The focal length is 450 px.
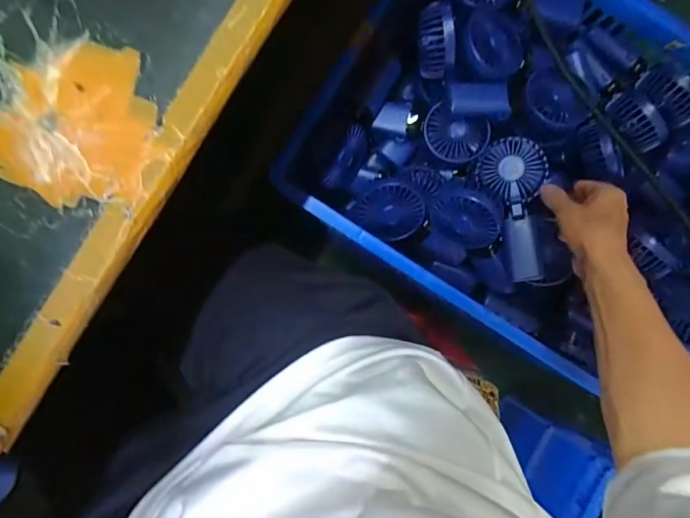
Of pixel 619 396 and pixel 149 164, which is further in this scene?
pixel 619 396

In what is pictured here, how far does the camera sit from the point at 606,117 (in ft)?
1.978

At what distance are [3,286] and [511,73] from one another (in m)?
0.571

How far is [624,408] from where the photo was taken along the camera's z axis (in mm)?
361

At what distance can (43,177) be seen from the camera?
234 mm

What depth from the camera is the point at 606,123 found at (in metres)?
0.599

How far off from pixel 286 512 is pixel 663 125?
63.9 centimetres

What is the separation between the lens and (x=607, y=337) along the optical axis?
395 mm

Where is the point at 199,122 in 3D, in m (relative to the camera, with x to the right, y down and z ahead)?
(-0.078, -0.073, 0.241)

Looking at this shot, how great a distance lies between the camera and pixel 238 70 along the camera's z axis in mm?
245

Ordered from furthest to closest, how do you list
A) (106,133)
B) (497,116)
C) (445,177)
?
(445,177) → (497,116) → (106,133)

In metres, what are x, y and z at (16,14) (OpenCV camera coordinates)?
(-0.170, -0.126, 0.233)

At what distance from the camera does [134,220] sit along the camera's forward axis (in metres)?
0.241

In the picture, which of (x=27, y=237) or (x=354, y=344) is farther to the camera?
(x=354, y=344)

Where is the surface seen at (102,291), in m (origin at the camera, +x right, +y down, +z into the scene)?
(-0.132, 0.018, 0.245)

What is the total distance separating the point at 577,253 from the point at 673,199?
0.297 metres

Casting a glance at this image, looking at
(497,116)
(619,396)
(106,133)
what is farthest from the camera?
(497,116)

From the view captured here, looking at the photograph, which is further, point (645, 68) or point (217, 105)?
point (645, 68)

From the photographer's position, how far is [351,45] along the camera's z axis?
552mm

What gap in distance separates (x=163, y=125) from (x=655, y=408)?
1.304ft

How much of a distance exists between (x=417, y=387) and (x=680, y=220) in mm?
501

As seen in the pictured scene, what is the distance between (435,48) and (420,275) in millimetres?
285

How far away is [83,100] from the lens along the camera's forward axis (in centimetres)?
23.5
